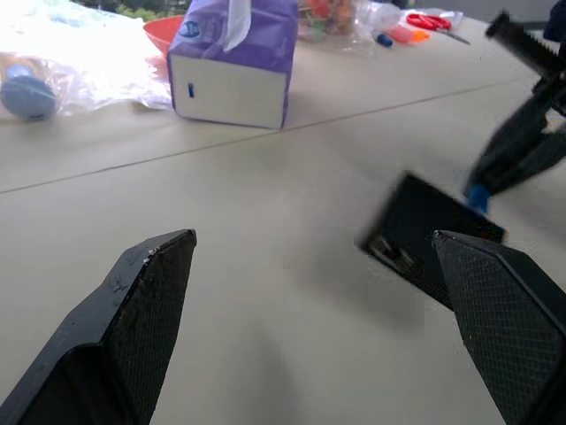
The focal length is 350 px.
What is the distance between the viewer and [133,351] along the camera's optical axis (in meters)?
0.06

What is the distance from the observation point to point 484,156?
0.22m

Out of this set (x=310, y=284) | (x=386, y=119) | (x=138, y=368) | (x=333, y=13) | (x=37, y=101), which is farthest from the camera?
(x=333, y=13)

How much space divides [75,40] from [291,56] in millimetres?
189

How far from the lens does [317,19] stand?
1.380 ft

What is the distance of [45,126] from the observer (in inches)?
9.95

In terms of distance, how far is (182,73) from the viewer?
234mm

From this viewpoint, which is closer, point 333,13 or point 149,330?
point 149,330

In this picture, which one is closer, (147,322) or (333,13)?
(147,322)

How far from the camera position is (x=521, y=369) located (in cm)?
6.2

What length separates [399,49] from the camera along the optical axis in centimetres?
52.8

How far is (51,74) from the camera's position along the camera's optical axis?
0.23 metres

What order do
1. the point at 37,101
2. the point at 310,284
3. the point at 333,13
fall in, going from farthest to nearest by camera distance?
the point at 333,13
the point at 37,101
the point at 310,284

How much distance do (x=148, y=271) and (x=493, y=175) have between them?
0.21m

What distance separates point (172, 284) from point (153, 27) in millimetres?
337

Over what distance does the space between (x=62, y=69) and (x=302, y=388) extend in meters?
0.26

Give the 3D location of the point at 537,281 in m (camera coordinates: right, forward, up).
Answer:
(0.048, 0.067, -0.013)

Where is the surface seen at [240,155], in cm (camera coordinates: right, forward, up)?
(-3.5, 27.0, 4.6)

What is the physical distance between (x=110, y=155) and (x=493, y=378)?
0.813 ft

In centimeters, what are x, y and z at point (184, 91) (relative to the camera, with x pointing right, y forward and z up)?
(-7.1, 24.3, 8.7)

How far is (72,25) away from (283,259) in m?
0.29

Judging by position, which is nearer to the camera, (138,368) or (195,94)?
(138,368)

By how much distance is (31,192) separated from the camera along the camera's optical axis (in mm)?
211
